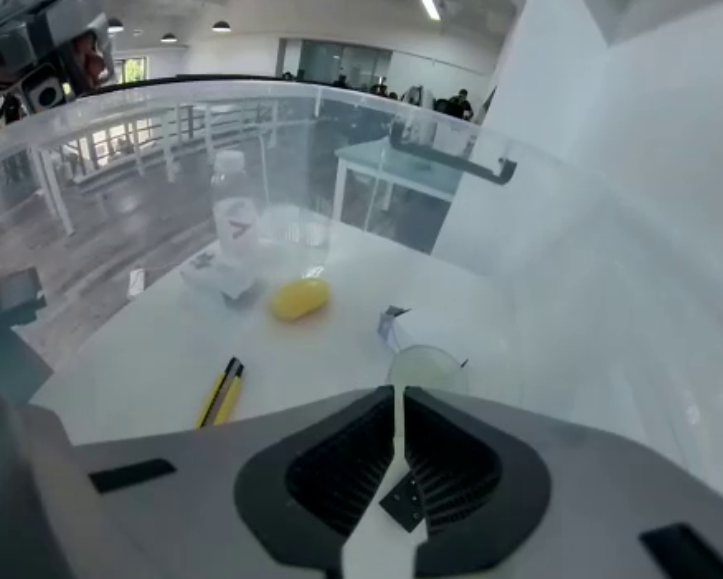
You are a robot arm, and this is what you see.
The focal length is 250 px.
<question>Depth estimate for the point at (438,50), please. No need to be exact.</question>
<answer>About 3431 mm</answer>
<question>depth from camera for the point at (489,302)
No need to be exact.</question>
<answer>About 459 mm</answer>
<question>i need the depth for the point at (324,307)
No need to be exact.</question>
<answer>About 396 mm</answer>
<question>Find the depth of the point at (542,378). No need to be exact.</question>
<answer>About 280 mm</answer>
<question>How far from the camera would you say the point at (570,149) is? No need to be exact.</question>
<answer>About 374 mm</answer>
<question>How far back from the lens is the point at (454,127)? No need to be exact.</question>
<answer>About 266 mm</answer>
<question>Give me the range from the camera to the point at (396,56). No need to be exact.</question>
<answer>About 3745 mm</answer>
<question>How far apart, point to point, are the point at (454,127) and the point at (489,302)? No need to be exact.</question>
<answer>About 334 mm</answer>
